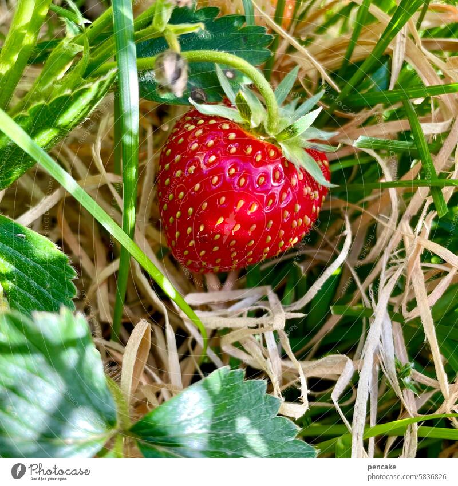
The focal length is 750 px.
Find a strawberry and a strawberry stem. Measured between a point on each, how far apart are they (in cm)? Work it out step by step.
Strawberry: at (236, 189), depth ~ 14.5 cm
Strawberry stem: at (220, 60), depth ~ 13.2 cm
Gap in the image plane ~ 2.2 cm
Depth gap = 14.5 - 13.2 = 1.3 cm
Distance = sqrt(gap in the image plane**2 + depth gap**2) = sqrt(2.2**2 + 1.3**2) = 2.6 cm
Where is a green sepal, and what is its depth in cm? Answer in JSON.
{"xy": [304, 161], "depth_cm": 14.5}
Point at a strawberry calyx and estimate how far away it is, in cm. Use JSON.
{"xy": [283, 125], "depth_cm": 14.0}
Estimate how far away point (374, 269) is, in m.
0.161
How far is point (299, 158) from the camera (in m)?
0.144
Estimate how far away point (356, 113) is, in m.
0.163
